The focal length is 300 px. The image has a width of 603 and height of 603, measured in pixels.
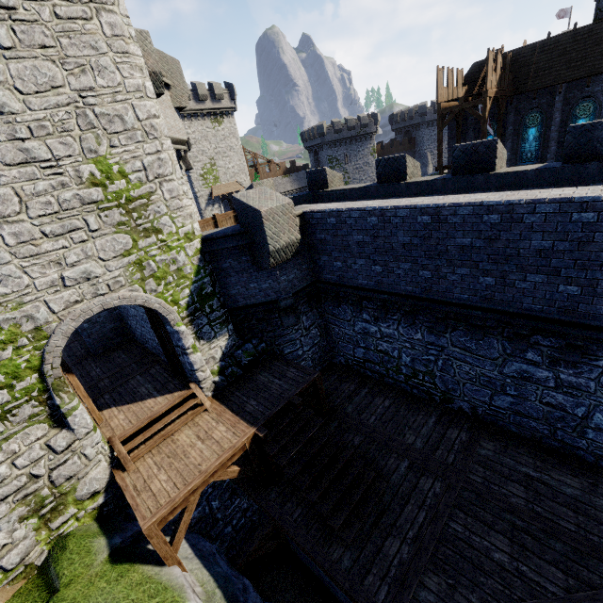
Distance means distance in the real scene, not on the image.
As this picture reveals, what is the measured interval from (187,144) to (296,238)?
9.29 meters

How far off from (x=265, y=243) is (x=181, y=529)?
7.68 meters

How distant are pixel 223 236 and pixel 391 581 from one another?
9.70 metres

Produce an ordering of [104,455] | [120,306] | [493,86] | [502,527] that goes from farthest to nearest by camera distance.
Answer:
[493,86], [120,306], [104,455], [502,527]

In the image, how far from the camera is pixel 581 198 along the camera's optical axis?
5.56 metres

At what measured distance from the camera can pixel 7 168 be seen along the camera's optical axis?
240 inches

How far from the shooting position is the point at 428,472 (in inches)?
337

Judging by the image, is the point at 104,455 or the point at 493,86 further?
the point at 493,86

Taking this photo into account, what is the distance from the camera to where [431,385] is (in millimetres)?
10531

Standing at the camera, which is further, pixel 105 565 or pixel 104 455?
pixel 104 455

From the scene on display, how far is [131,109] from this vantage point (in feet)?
24.4

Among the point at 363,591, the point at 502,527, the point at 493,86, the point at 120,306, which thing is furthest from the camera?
the point at 493,86

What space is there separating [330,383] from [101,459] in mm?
8017

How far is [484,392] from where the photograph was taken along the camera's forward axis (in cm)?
921

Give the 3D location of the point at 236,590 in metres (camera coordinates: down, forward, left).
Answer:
(7.40, 7.73, 1.65)

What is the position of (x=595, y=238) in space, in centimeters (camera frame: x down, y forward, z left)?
(-118, 566, -552)

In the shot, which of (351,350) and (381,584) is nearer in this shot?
(381,584)

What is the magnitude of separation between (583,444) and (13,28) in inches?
628

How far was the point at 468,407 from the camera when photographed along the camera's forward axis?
388 inches

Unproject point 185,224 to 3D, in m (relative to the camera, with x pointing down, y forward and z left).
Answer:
(-2.26, 8.88, 3.43)

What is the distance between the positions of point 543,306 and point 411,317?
352 cm

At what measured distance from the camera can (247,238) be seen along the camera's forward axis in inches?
371

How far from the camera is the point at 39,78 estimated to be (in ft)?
20.4
